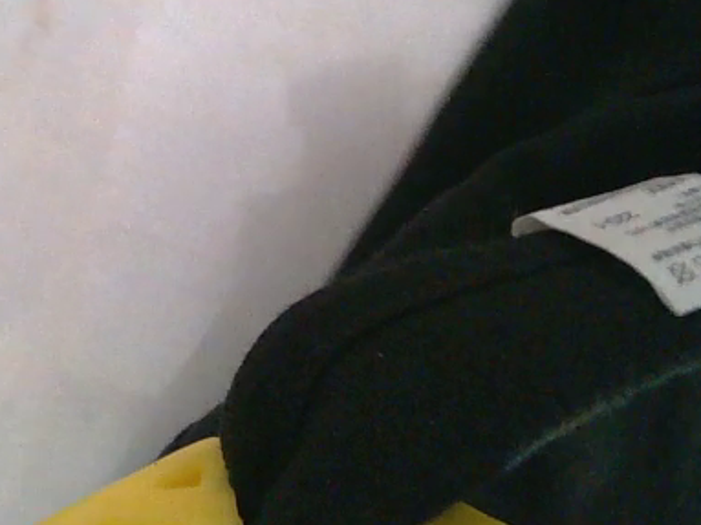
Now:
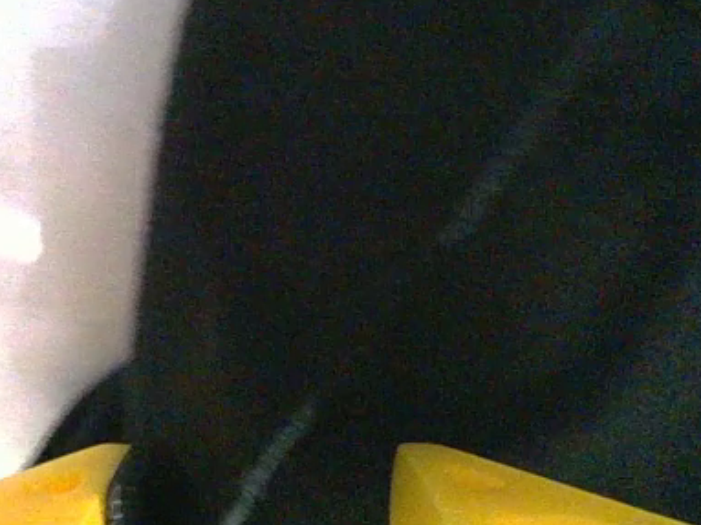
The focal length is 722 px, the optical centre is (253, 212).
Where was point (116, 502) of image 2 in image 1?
on the gripper
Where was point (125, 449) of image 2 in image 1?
on the gripper
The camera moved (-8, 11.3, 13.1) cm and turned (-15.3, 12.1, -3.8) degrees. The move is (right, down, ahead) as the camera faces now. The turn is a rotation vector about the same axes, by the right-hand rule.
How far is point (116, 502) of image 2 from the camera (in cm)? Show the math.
Match in image 1: it moves with the camera, so can't triangulate
Estimated depth ≈ 8.2 cm
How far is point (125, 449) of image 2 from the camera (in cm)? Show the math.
Match in image 1: it moves with the camera, so can't triangulate
Estimated depth ≈ 8.8 cm
